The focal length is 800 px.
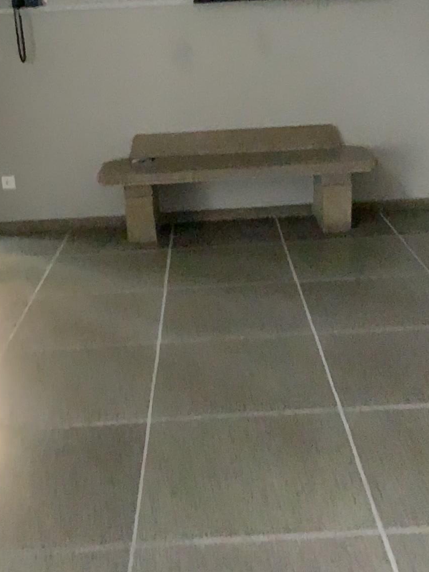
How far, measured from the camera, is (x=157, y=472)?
8.38 feet

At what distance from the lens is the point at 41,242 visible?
499 cm

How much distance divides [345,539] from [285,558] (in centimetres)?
18

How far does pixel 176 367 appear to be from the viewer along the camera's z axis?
128 inches

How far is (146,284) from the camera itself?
4.18m

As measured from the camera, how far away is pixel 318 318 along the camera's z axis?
3.67 meters

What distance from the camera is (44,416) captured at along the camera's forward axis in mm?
2936

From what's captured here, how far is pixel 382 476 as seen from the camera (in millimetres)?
2465

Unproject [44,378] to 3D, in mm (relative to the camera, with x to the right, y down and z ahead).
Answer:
(-682, 370, 3225)

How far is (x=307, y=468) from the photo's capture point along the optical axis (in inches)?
99.5

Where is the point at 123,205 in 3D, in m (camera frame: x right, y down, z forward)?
(-0.57, -0.50, 4.96)

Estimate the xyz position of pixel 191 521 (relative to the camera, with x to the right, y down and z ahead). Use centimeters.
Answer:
(-7, 67, 231)

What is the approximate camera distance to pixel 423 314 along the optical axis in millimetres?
3636
